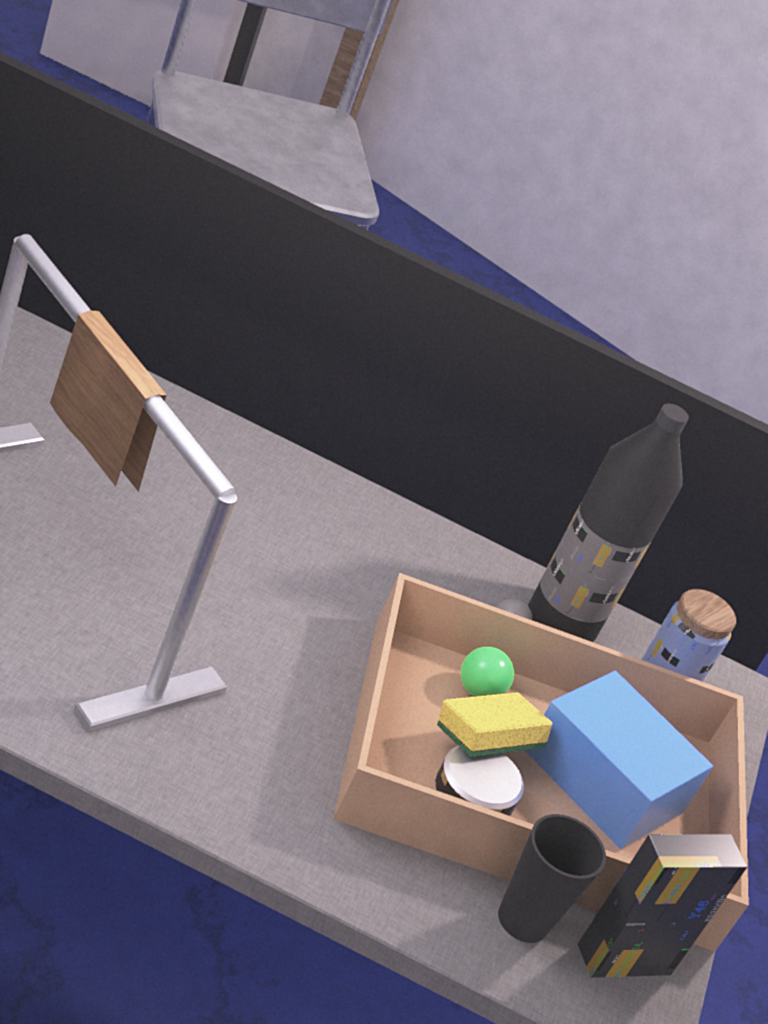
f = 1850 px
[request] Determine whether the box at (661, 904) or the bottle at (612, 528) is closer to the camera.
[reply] box
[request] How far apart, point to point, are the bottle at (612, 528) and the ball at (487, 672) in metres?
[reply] 0.21
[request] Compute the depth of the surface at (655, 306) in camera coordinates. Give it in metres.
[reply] 4.40
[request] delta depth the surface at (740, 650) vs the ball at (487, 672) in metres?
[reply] 0.49
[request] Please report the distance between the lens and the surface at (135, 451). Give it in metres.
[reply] 1.79
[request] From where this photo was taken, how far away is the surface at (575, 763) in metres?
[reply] 1.90
